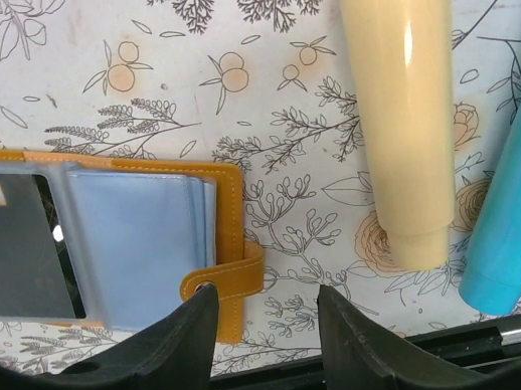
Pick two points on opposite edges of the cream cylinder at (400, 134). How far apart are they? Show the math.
True size ≈ 3.1 cm
Edges: (363, 136), (452, 133)
Size in pixels = √((452 − 363)² + (136 − 133)²) = 89 px
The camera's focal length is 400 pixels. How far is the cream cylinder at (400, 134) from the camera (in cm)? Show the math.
Distance = focal length × true size / size in pixels = 400 × 3.1 / 89 = 13.9 cm
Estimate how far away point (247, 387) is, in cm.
25.7
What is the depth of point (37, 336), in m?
0.25
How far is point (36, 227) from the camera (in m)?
0.19
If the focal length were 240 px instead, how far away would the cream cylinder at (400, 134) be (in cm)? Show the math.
Distance = focal length × true size / size in pixels = 240 × 3.1 / 89 = 8.4 cm
